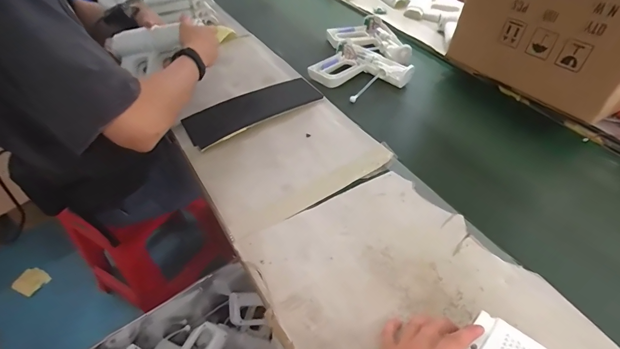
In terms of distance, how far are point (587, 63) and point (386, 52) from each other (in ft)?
1.477

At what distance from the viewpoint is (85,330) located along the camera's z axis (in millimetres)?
1321

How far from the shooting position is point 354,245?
1.721 ft

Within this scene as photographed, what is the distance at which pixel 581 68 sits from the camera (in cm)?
63.8

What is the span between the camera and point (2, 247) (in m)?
1.270

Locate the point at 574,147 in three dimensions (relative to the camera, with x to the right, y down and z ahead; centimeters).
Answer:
(57.2, -5.9, 71.9)

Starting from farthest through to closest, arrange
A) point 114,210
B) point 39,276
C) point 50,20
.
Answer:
point 39,276, point 114,210, point 50,20

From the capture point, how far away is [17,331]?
1.291 meters

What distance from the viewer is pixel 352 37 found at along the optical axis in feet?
3.274

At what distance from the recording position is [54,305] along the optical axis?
1317mm

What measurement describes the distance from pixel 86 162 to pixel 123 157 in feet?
0.211

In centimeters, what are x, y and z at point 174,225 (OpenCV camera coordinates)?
(-54.2, 20.3, 132.7)

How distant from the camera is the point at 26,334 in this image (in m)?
1.303

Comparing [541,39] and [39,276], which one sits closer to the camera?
[541,39]

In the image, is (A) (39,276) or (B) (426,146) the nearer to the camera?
(B) (426,146)

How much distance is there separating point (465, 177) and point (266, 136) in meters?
0.476

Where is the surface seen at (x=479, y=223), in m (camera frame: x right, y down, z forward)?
(0.389, 0.113, 0.763)

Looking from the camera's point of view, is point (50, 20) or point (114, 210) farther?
point (114, 210)

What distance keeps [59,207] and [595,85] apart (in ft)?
3.812

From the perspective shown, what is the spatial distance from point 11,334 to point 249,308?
1.033m

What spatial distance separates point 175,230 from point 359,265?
1028 mm

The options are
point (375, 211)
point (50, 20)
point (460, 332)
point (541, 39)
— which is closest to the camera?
point (460, 332)

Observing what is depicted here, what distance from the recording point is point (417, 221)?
54.4cm
